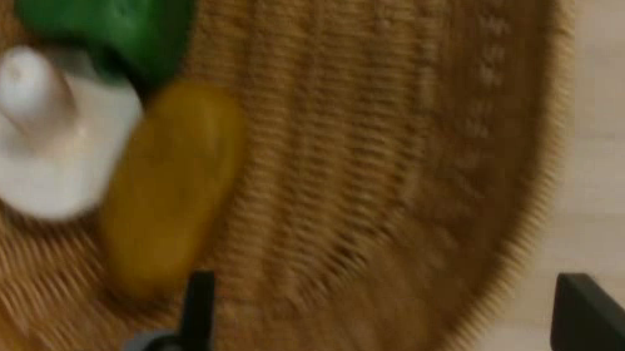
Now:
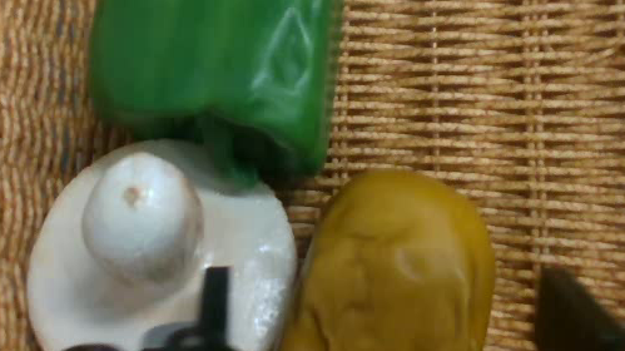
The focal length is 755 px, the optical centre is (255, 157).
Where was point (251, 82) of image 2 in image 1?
[105, 16]
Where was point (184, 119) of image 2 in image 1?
[67, 35]
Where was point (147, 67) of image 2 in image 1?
[46, 0]
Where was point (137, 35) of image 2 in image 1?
out of view
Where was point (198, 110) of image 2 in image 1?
[73, 31]
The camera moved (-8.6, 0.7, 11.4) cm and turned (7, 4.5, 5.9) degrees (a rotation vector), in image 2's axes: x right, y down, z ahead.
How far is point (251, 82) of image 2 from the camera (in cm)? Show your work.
Match in image 1: (105, 16)
Lens distortion: small
Corrected for the turn = (105, 16) rotated by (-7, -4.5, -5.9) degrees = (36, 127)
Disparity in x = 36 - 251 = -215 px
Pixels from centre = 36 - 255 = -219 px
Depth = (focal length * move right - pixels from centre * move ahead) / disparity = (755 * (-8.6) - (-219) * 11.4) / (-215) = (-6493 - (-2496.6)) / (-215) = -3996.4 / (-215) = 18.6 cm
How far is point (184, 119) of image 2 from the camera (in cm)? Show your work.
Match in image 1: (67, 35)
Lens distortion: small
Corrected for the turn = (67, 35) rotated by (-7, -4.5, -5.9) degrees = (-2, 150)
Disparity in x = -2 - 184 = -186 px
Pixels from centre = -2 - 255 = -257 px
Depth = (focal length * move right - pixels from centre * move ahead) / disparity = (755 * (-8.6) - (-257) * 11.4) / (-186) = (-6493 - (-2929.8)) / (-186) = -3563.2 / (-186) = 19.2 cm
